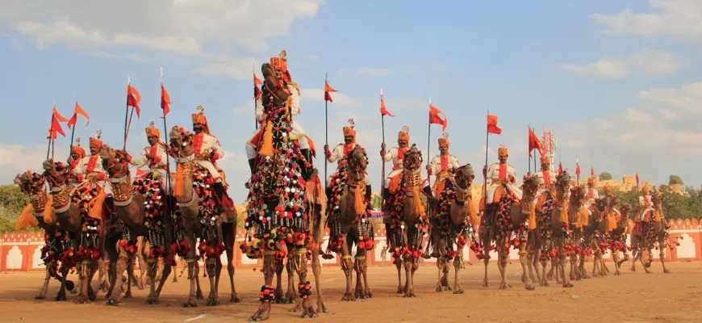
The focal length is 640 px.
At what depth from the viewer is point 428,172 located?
16.5 m

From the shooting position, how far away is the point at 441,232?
15242 mm

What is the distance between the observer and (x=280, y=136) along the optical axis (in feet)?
33.6

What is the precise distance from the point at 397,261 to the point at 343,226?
2.36 meters

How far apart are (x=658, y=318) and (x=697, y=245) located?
119ft

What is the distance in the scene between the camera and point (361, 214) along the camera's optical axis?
1227cm

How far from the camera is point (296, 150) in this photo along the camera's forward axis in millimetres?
10445

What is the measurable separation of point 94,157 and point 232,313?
7.27 meters

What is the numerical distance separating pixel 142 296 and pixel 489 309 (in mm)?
8482

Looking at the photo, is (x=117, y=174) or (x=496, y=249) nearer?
(x=117, y=174)

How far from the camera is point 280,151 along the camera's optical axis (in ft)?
33.3

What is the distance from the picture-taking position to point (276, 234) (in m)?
9.99

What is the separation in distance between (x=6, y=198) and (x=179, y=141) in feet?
189

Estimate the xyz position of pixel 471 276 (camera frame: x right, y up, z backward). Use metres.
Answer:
(4.58, -4.36, -24.38)

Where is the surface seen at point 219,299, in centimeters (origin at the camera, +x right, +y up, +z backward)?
(-281, -297, -1380)

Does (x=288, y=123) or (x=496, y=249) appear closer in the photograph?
(x=288, y=123)

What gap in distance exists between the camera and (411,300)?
1316 cm

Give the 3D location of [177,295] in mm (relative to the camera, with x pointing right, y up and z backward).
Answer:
(-4249, -3283, -15703)

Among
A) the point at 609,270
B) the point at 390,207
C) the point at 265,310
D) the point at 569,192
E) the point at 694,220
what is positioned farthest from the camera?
the point at 694,220

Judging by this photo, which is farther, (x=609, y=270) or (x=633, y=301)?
(x=609, y=270)

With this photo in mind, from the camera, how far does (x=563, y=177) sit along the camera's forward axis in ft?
54.2

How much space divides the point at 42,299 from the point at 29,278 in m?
14.8

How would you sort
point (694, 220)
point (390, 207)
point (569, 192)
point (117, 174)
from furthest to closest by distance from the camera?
point (694, 220), point (569, 192), point (390, 207), point (117, 174)
